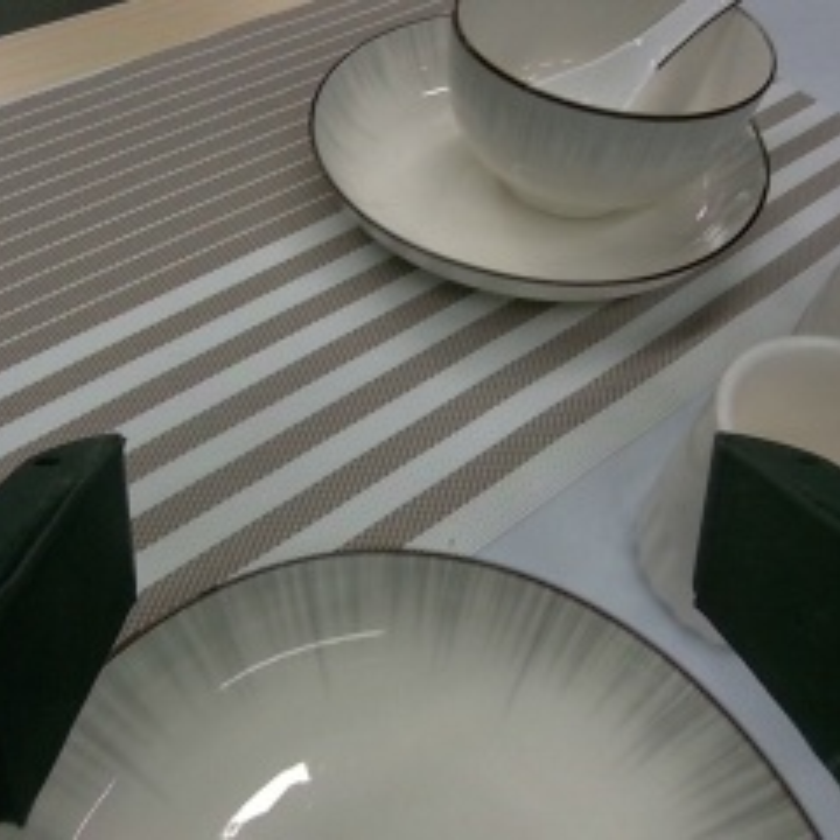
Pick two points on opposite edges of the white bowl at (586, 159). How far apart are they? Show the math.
Actual span ≈ 9.8 cm
Edge pixels: (456, 108), (754, 108)
Span in the image = 754 - 456 = 298 px
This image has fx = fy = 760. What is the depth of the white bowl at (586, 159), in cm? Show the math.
Depth = focal length * actual span / span in the image = 760 * 9.8 / 298 = 25.0 cm
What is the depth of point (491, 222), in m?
0.311
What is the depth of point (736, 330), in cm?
28.7
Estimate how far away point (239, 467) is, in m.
0.246
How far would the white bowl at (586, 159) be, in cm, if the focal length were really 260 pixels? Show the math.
Depth = focal length * actual span / span in the image = 260 * 9.8 / 298 = 8.6 cm
